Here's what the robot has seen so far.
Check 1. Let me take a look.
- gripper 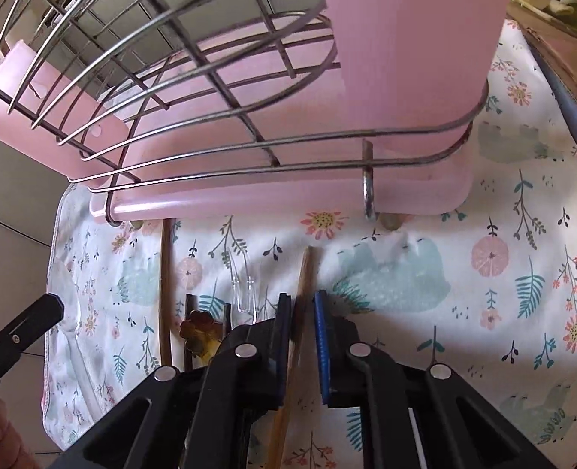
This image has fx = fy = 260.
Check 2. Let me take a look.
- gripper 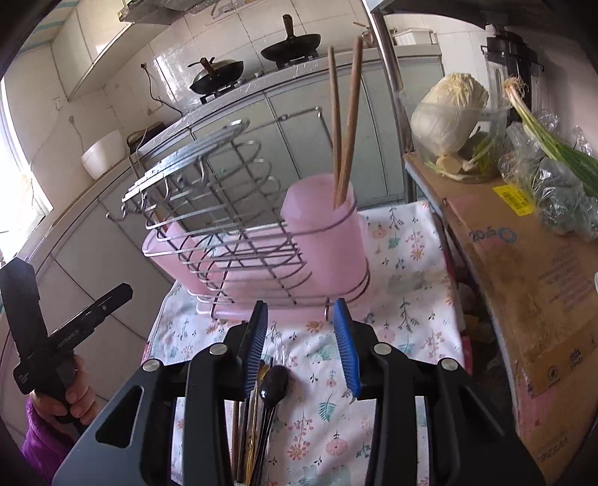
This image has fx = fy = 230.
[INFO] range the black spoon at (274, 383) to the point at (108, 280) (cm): 93.6
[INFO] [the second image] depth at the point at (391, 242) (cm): 33.1
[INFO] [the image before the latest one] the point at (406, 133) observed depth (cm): 7.7
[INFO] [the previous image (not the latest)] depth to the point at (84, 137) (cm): 12.6
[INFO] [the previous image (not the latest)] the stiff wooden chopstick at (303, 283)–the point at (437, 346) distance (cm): 7.3
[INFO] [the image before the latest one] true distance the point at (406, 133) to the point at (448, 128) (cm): 1.5
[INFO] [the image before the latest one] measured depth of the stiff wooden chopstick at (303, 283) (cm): 12.9
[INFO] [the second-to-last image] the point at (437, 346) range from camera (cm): 10.1
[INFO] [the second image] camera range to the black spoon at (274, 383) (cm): 23.6
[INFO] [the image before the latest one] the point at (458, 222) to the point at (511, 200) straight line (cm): 3.8
